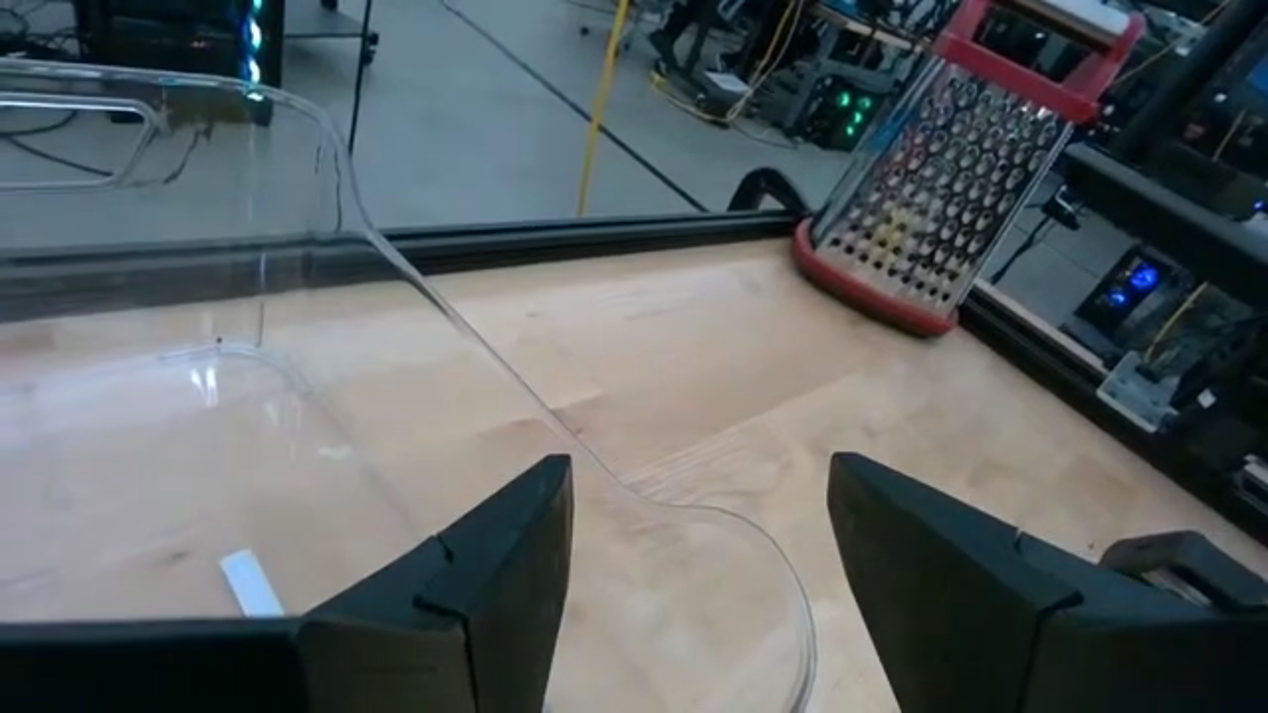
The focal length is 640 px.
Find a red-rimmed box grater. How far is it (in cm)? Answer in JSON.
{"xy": [948, 167], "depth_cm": 47.5}
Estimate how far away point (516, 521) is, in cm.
7.9
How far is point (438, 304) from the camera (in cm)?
33.7
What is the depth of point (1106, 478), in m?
0.47
